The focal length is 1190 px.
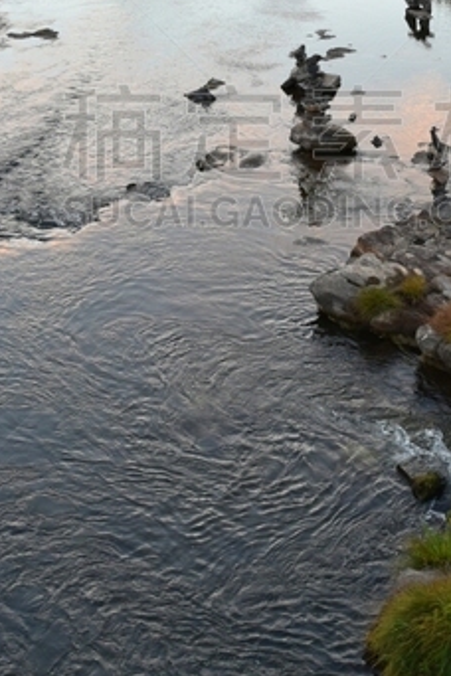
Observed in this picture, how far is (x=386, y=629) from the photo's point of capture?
15.1 m

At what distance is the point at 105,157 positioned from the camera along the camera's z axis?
29300mm

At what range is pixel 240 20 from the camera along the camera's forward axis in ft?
127

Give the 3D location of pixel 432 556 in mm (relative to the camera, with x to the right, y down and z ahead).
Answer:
(2782, 2894, 16357)

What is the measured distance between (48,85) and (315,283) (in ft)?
46.5

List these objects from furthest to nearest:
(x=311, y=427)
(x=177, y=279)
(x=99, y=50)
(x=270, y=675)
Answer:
(x=99, y=50) > (x=177, y=279) > (x=311, y=427) > (x=270, y=675)

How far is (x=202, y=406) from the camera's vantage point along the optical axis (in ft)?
67.0

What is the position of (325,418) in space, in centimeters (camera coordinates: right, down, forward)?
(167, 131, 2005)

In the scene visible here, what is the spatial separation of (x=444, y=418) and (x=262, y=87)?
1589 centimetres

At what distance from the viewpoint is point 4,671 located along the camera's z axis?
52.4 ft

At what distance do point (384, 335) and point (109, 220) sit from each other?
7.53 metres

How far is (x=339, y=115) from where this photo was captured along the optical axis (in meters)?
31.3

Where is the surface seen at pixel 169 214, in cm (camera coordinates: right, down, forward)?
(-127, -278, 2664)

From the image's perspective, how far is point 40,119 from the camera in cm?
3137

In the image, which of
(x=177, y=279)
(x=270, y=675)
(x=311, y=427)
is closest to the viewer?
(x=270, y=675)

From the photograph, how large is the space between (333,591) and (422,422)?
4.20 metres

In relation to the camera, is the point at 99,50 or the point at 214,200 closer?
the point at 214,200

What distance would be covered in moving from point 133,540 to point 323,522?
2758mm

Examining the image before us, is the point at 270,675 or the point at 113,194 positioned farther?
the point at 113,194

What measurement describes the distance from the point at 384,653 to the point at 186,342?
8.36 m

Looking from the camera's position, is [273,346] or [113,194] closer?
[273,346]

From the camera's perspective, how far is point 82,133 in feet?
99.9

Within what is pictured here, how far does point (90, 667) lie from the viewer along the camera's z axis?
15836mm
